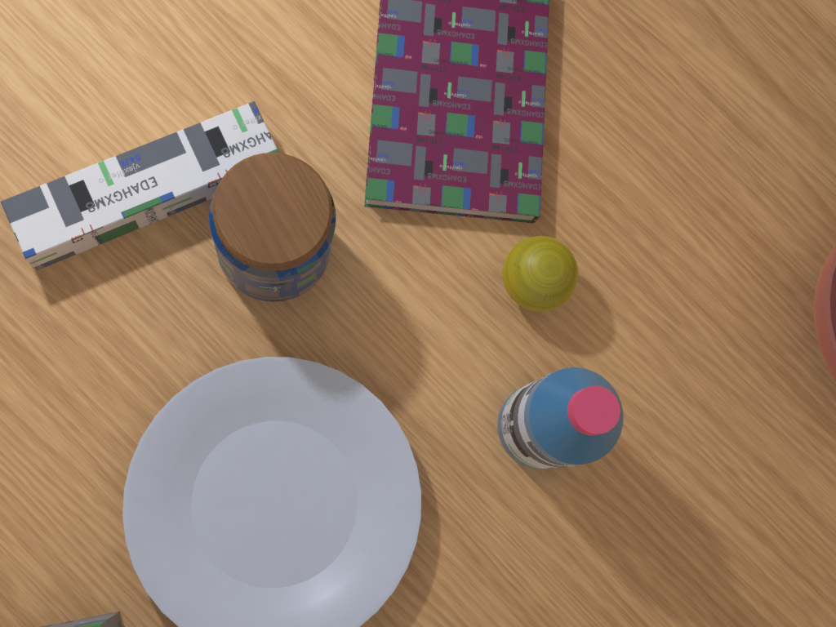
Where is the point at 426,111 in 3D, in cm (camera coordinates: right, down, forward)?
(0.7, -15.6, 78.9)

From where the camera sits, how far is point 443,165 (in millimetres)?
783

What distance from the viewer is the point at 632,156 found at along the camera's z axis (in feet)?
2.711

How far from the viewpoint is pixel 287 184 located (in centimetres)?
67.2

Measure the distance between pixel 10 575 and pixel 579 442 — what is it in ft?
1.319

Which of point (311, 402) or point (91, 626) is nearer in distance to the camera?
point (91, 626)

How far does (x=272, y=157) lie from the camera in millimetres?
674

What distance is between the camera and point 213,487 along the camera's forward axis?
0.733m

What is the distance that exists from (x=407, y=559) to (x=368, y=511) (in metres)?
0.046

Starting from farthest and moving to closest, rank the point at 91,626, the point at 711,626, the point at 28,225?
the point at 711,626, the point at 28,225, the point at 91,626

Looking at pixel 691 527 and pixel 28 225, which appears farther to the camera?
pixel 691 527

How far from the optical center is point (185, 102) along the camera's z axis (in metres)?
0.785

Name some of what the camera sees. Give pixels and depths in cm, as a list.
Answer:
- ball (540, 273): 74.0 cm
- plate (272, 500): 73.7 cm

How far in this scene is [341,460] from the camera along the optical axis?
2.456 feet

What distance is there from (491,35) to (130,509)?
0.449 metres

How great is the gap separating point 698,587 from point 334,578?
27.5 centimetres

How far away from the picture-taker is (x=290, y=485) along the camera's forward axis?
2.430ft

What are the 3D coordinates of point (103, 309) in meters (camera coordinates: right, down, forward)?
(-0.231, -0.003, 0.749)
